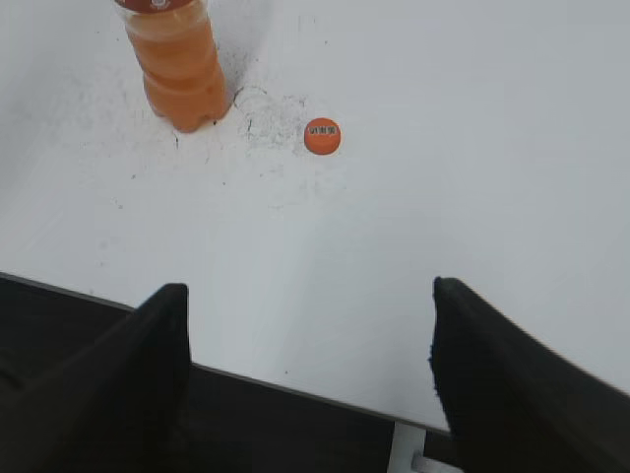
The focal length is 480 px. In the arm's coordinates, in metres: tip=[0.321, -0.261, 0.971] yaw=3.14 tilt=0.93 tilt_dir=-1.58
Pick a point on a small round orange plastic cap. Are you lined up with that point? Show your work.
Small round orange plastic cap: at (322, 133)
Going straight down, the gripper lands at: (304, 415)
Gap right in the image ≈ 0.016 m
Gap up in the image ≈ 0.200 m
Image right, in the arm's axes = (cos(yaw), sin(yaw)) = (cos(3.14), sin(3.14)) = (-1.000, 0.002)
Image up, in the arm's axes = (-sin(yaw), cos(yaw)) = (-0.002, -1.000)
Move = gap right × image right + gap up × image up = 0.016 × (-1.000, 0.002) + 0.200 × (-0.002, -1.000) = (-0.016, -0.200) m
New position = tip + move = (0.321, -0.261) + (-0.016, -0.200) = (0.305, -0.461) m
Length of the move = √((-0.016)² + (-0.200)²) = 0.201 m
Lined up (within 0.02 m)? 0.201 ≥ 0.02, so no
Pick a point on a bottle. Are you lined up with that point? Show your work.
Bottle: at (169, 32)
Going straight down, the gripper lands at: (304, 415)
Gap right in the image ≈ -0.082 m
Gap up in the image ≈ 0.212 m
Image right, in the arm's axes = (cos(yaw), sin(yaw)) = (cos(3.14), sin(3.14)) = (-1.000, 0.002)
Image up, in the arm's axes = (-sin(yaw), cos(yaw)) = (-0.002, -1.000)
Move = gap right × image right + gap up × image up = -0.082 × (-1.000, 0.002) + 0.212 × (-0.002, -1.000) = (0.082, -0.212) m
New position = tip + move = (0.321, -0.261) + (0.082, -0.212) = (0.403, -0.473) m
Length of the move = √(0.082² + (-0.212)²) = 0.227 m
Lined up (within 0.02 m)? 0.227 ≥ 0.02, so no
